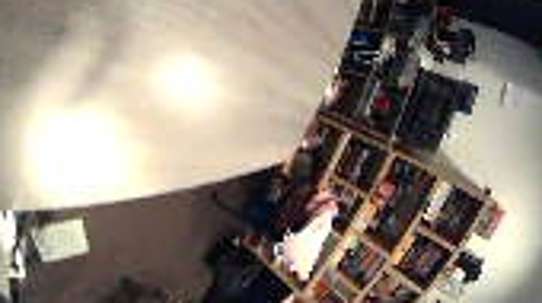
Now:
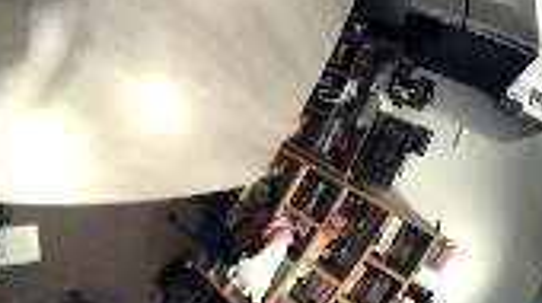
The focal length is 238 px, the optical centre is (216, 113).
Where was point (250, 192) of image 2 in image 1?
[291, 165]
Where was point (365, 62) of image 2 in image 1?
[399, 16]
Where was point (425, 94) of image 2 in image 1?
[467, 46]
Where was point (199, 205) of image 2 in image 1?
[242, 182]
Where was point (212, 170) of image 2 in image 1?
[236, 156]
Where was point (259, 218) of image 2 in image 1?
[304, 191]
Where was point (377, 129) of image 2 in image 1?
[420, 88]
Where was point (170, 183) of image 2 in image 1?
[190, 175]
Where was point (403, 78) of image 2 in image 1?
[442, 30]
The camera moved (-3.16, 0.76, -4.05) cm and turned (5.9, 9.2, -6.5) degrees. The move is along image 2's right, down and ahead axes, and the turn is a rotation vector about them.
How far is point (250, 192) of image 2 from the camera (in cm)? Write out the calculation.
Match in image 1: (291, 165)
Lens distortion: small
Without the rotation = (291, 165) rotated by (-5.9, -9.2, 6.5) degrees = (245, 195)
Shift in x = 245 − 250 = -5 px, too small to triangulate
Depth ≈ 202.5 cm
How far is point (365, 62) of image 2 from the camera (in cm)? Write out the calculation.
Match in image 1: (399, 16)
Lens distortion: too large to triangulate
Depth ≈ 187.7 cm
